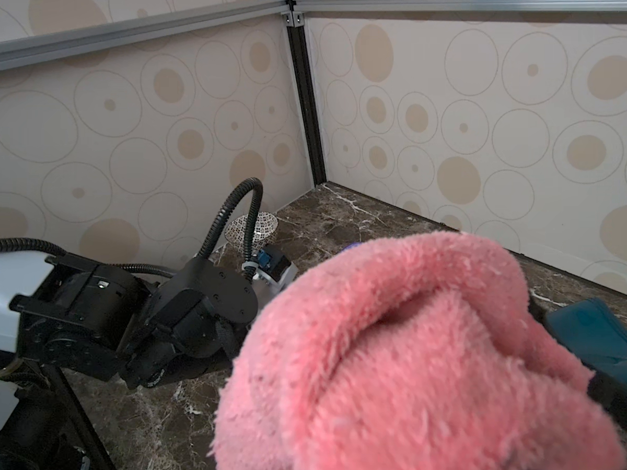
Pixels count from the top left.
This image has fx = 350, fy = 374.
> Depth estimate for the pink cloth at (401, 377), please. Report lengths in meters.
Around 0.060 m.
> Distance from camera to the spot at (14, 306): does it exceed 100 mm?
Yes.
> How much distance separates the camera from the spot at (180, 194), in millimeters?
Around 828 mm.
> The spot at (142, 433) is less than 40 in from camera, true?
Yes.
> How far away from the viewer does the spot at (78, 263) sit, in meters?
Around 0.322 m.
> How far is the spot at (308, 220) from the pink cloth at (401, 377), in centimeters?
Around 84.0 cm.
